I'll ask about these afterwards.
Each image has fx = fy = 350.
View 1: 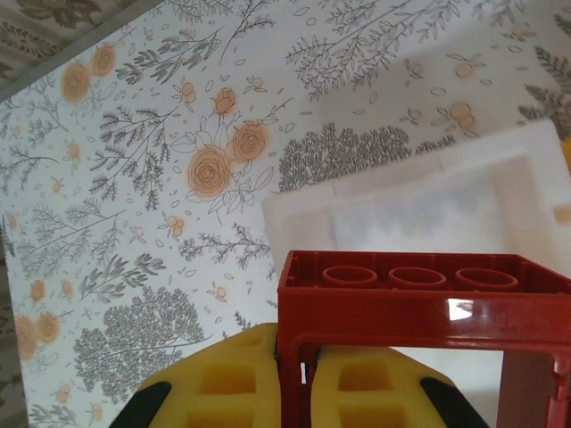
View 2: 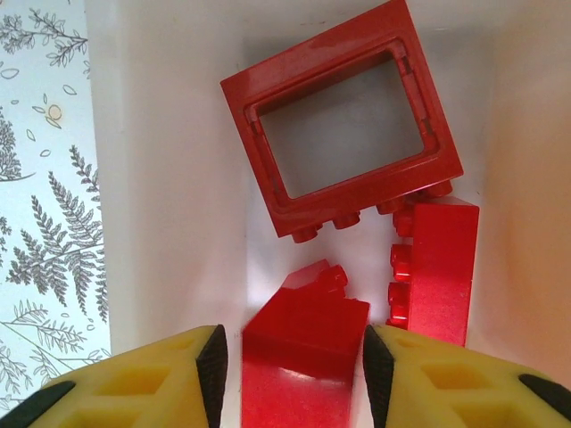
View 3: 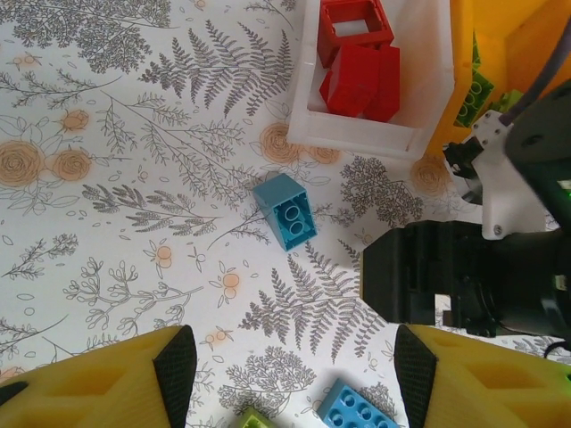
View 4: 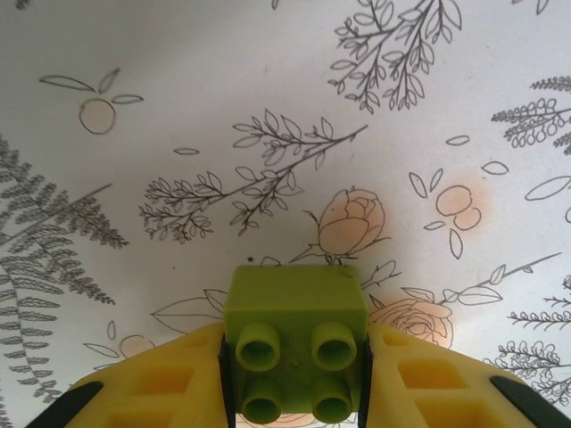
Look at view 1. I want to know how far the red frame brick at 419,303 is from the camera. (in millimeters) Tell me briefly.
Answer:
I'd estimate 68 mm.
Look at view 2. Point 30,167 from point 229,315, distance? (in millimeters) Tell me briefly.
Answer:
It's about 135 mm.
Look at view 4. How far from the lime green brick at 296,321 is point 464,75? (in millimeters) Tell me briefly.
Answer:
That's roughly 66 mm.
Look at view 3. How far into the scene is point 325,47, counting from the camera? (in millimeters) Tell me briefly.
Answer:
It's roughly 320 mm from the lens.
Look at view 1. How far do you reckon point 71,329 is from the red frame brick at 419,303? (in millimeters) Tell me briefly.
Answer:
The distance is about 364 mm.
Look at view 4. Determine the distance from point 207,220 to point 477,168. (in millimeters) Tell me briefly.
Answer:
Around 67 mm.
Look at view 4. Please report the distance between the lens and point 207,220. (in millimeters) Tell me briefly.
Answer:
88 mm from the camera.
